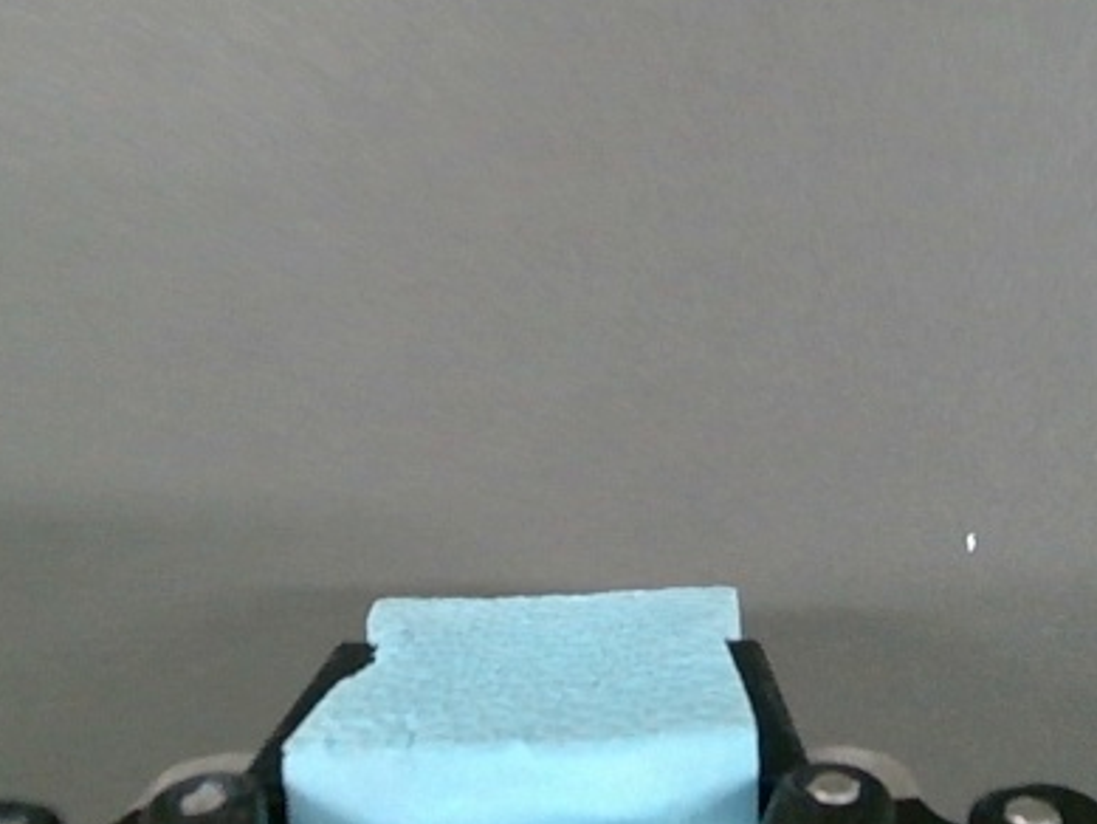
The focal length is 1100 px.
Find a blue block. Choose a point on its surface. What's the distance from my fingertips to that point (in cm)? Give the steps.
Where the fingertips would meet: pixel (552, 744), depth ≈ 16.4 cm
Blue block: pixel (520, 800), depth ≈ 11.7 cm
Ahead = object depth − fingertip depth = 11.7 − 16.4 = -4.7 cm
Right of the fingertips ≈ 0.0 cm
Down from the fingertips ≈ -1.2 cm
Total distance = √(ahead² + right² + down²) = √((-4.7)² + 0.0² + (-1.2)²) = 4.9 cm
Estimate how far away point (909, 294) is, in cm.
22.5
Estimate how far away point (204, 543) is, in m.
0.234
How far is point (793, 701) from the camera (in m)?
0.228
